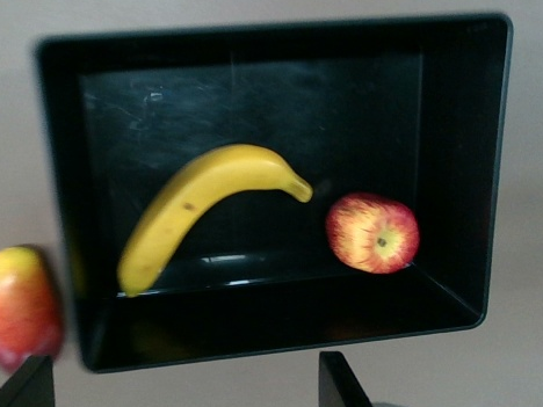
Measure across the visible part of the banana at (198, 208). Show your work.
Physical span ≈ 16.2 cm
Edge pixels: (123, 250), (284, 161)
Apparent span = √((284 - 123)² + (250 - 161)²) = 184 px
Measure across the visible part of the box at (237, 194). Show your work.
Physical span ≈ 32.0 cm
Edge pixels: (59, 205), (496, 180)
Apparent span = √((496 - 59)² + (205 - 180)²) = 438 px
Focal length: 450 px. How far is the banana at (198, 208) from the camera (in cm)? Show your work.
Depth = focal length · physical span / apparent span = 450 · 16.2 / 184 = 39.6 cm
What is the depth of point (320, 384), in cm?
14.7
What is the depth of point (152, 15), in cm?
37.5
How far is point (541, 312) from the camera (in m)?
0.483
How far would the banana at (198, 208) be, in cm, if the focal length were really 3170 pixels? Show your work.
Depth = focal length · physical span / apparent span = 3170 · 16.2 / 184 = 279.1 cm
